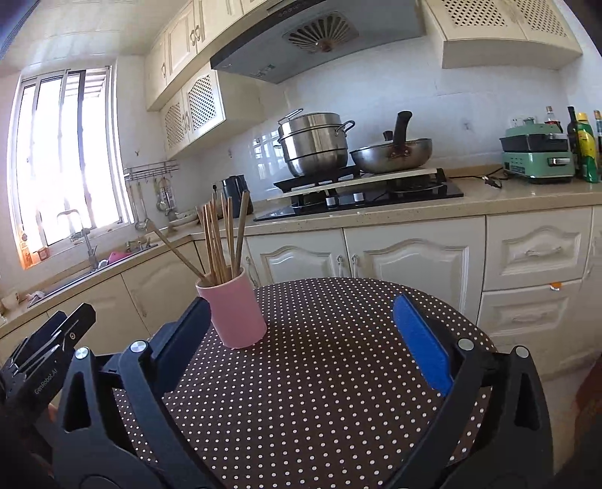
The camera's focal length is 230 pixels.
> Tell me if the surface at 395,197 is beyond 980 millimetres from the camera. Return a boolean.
false
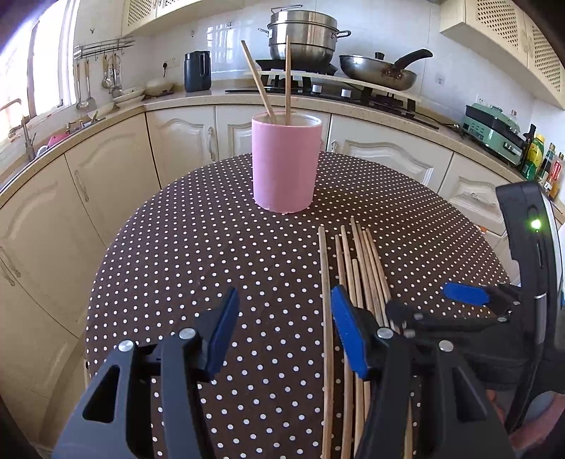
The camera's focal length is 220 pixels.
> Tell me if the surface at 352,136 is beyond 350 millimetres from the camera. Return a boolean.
true
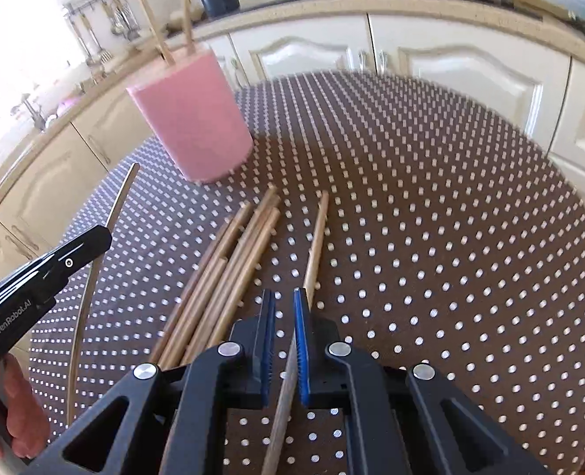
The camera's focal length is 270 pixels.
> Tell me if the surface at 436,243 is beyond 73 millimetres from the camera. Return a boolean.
true
